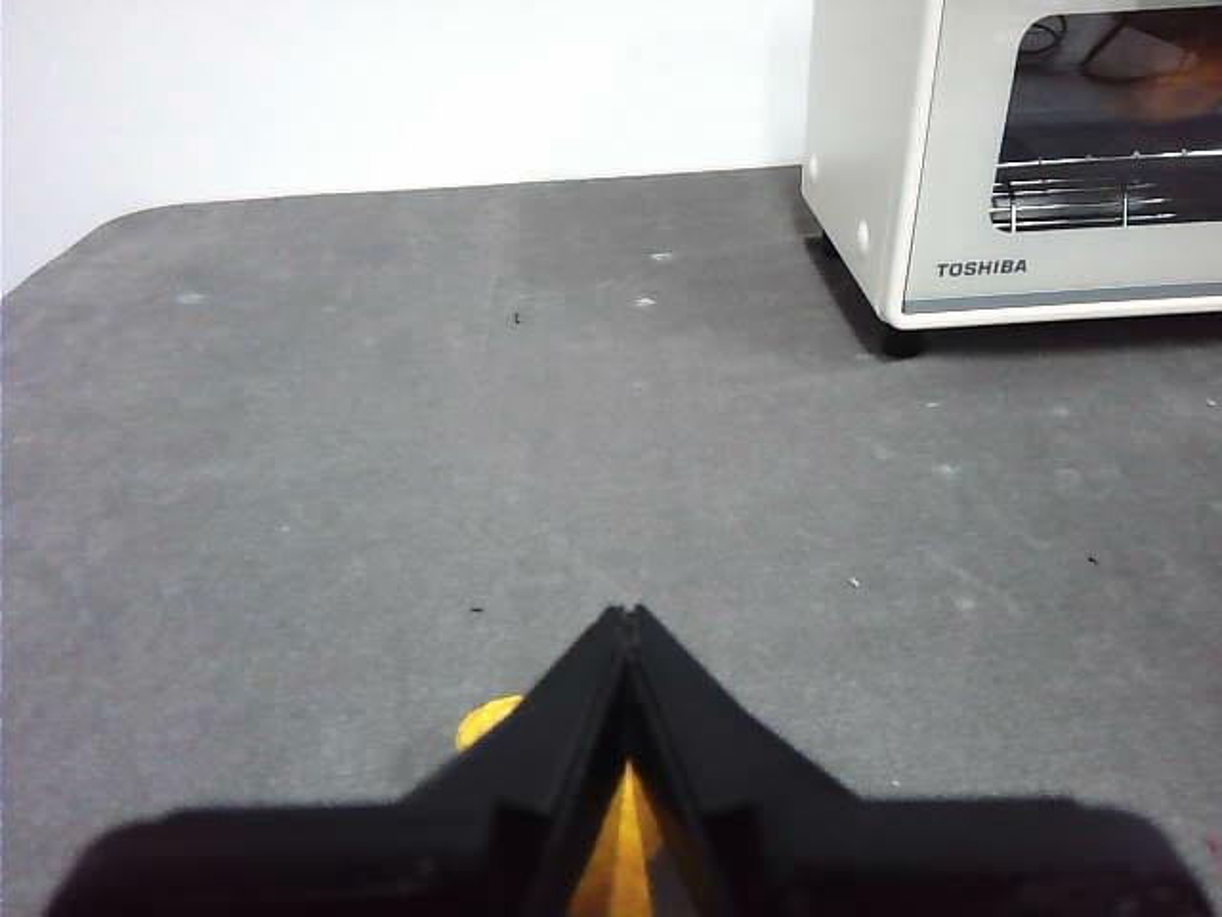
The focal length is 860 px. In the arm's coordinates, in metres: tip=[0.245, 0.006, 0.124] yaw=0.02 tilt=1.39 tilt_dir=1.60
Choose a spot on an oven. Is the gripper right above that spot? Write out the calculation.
Oven: at (1022, 155)
Going straight down, the gripper lands: below the picture
Gap right in the picture ~ 0.167 m
Gap up in the picture ~ 0.289 m
Picture right, in the arm's axes = (cos(yaw), sin(yaw)) = (cos(0.02), sin(0.02)) = (1.000, 0.020)
Picture up, in the arm's axes = (-sin(yaw), cos(yaw)) = (-0.020, 1.000)
Move = gap right * picture right + gap up * picture up = 0.167 * (1.000, 0.020) + 0.289 * (-0.020, 1.000) = (0.161, 0.292) m
New position = tip + move = (0.245, 0.006) + (0.161, 0.292) = (0.406, 0.298) m
Distance to move = sqrt(0.161**2 + 0.292**2) = 0.333 m
Lined up (within 0.02 m)? 0.333 >= 0.02, so no
